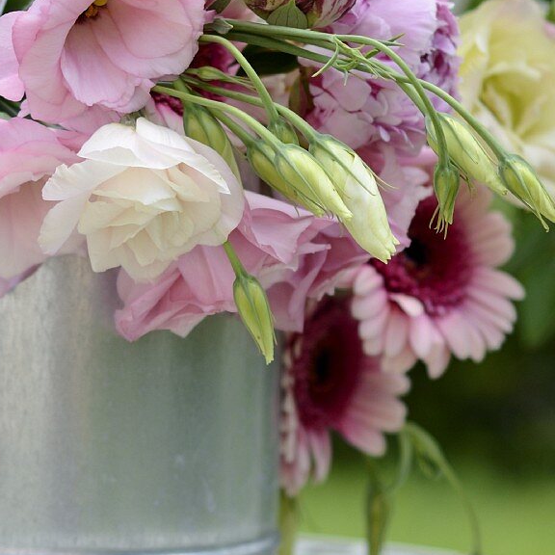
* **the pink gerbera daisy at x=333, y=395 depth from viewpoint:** 73 cm.
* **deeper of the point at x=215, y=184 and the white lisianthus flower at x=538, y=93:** The white lisianthus flower at x=538, y=93.
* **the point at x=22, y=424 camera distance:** 64 cm.
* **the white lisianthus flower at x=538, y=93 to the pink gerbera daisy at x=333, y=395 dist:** 13 cm.
